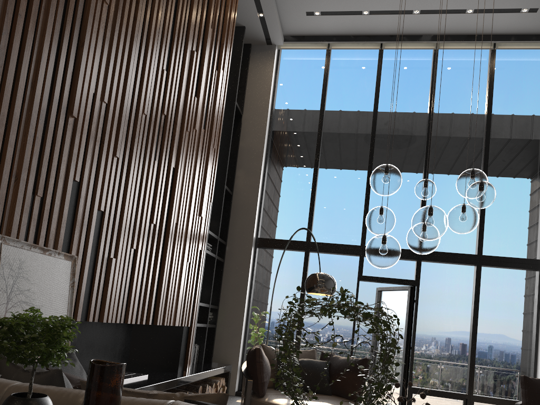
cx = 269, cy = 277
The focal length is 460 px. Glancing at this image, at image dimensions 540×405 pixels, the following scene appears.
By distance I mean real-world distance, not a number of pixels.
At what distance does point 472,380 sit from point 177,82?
18.2 ft

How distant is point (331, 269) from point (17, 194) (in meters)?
5.30

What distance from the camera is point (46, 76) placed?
2.78 meters

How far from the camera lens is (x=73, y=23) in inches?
118

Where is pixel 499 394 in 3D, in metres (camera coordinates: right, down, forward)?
(3.32, 1.69, 6.68)

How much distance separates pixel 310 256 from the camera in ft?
24.3

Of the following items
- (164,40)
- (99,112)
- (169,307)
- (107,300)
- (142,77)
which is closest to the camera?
(99,112)

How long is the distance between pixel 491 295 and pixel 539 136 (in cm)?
254

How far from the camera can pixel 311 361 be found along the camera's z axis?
544cm

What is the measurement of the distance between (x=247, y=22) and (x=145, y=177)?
14.5ft

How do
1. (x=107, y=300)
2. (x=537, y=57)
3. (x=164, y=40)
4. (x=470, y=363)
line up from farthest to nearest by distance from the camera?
(x=537, y=57) > (x=470, y=363) > (x=164, y=40) > (x=107, y=300)

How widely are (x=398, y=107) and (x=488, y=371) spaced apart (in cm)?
432

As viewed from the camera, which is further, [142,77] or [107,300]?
[142,77]

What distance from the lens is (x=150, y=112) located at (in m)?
4.10

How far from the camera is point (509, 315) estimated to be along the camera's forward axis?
6784mm

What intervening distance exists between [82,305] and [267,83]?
563 cm

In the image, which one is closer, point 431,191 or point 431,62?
point 431,191

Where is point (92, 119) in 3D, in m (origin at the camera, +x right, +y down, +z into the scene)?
(-1.26, -1.12, 3.27)

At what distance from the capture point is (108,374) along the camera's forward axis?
139 centimetres

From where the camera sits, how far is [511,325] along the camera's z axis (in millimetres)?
6764

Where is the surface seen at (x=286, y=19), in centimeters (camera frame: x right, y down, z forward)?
(26, -409, 732)

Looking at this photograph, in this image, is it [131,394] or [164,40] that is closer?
[131,394]

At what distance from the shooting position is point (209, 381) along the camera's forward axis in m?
6.42
